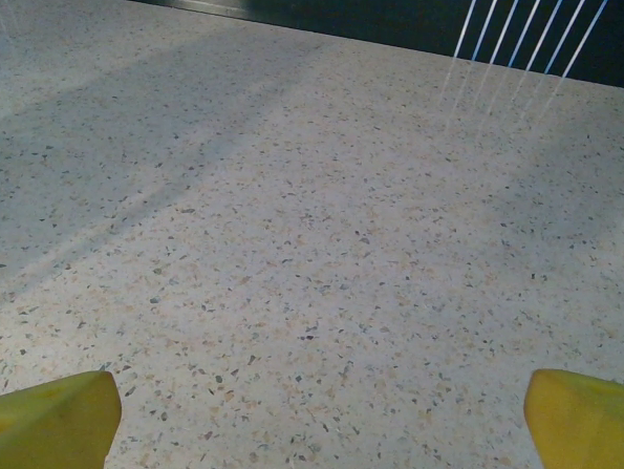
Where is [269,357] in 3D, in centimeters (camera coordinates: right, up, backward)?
(-1.9, -5.3, -17.7)

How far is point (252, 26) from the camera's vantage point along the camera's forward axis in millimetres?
421

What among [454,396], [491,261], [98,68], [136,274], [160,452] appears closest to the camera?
[160,452]

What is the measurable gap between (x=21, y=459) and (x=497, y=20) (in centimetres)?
46.6

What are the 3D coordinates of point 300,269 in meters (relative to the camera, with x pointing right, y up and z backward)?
(-0.006, -0.018, -0.212)

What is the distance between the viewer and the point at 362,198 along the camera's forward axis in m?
0.255

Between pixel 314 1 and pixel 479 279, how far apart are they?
334 mm

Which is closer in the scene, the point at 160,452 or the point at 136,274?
the point at 160,452

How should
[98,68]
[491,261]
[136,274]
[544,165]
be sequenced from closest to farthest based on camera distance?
[136,274]
[491,261]
[544,165]
[98,68]

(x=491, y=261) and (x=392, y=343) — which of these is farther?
(x=491, y=261)

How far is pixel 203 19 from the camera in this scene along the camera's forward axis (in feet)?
1.388

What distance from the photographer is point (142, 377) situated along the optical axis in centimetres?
16.6

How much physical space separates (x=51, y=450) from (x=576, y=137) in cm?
38.9

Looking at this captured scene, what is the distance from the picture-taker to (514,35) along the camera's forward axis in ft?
1.307

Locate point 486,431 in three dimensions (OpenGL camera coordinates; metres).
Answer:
(0.071, -0.080, -0.164)

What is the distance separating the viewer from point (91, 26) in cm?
38.7

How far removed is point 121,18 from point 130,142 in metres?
0.214

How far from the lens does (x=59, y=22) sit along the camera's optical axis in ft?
1.269

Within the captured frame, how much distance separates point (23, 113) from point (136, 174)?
0.108 meters

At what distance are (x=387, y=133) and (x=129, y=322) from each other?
0.719ft

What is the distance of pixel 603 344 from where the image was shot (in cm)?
19.8

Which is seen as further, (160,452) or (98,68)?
(98,68)

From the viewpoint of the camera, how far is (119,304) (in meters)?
0.188
